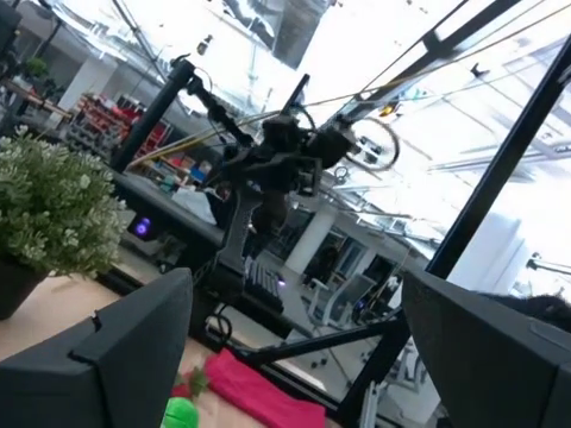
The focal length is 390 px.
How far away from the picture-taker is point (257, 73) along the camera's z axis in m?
4.699

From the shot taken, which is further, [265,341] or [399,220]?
[399,220]

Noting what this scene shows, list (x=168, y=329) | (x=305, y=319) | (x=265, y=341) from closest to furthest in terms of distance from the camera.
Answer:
1. (x=168, y=329)
2. (x=265, y=341)
3. (x=305, y=319)

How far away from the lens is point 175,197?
135.5 centimetres

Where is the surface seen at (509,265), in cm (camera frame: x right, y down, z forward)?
(230.1, 53.4, 406.8)

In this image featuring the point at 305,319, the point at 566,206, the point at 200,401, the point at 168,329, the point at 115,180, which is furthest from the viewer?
the point at 566,206

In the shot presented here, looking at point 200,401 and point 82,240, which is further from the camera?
point 200,401

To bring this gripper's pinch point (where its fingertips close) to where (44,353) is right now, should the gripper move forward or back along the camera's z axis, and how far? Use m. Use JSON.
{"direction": "back", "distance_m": 0.052}

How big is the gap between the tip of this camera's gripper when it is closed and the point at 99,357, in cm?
6.2

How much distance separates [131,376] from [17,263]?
1.487 ft

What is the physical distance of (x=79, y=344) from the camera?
0.061 meters

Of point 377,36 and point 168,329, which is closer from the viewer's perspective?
point 168,329

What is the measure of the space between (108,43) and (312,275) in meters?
3.712

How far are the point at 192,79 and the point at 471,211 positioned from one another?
922 mm

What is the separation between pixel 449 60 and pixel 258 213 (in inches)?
76.54

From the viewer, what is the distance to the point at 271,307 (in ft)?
3.623

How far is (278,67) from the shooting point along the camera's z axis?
4.679m

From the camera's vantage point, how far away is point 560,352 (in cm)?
6.4

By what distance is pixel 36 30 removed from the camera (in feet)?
13.752

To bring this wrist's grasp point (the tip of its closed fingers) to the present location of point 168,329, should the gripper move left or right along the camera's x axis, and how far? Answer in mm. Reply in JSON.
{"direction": "left", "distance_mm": 30}

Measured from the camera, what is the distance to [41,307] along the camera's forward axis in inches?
21.16

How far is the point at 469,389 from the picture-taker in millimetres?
80

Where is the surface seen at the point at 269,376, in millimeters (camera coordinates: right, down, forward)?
(-34, 332, 782)

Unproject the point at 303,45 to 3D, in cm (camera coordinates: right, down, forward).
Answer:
(18.8, -177.5, 408.6)

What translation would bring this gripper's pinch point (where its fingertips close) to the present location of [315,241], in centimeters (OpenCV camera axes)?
(34.0, 30.5, 439.4)

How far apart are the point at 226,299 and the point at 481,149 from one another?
4.300 metres
